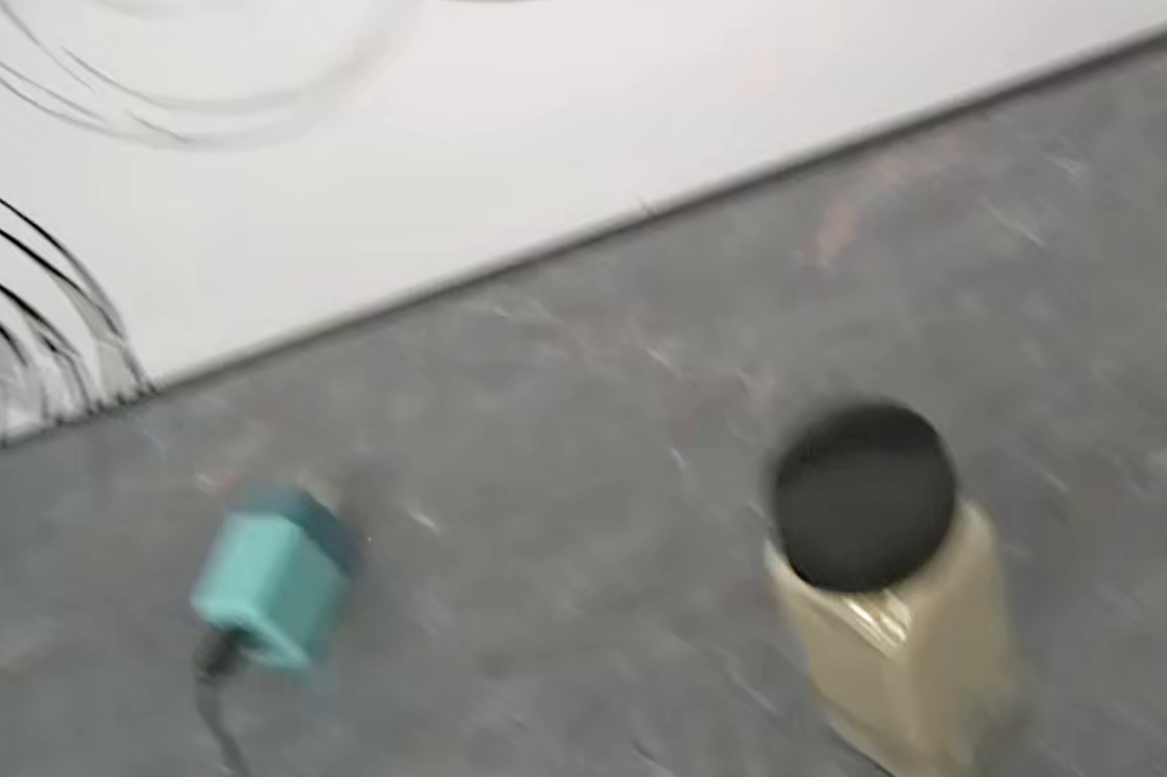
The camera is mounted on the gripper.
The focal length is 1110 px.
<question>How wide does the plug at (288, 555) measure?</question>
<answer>about 4.8 centimetres</answer>
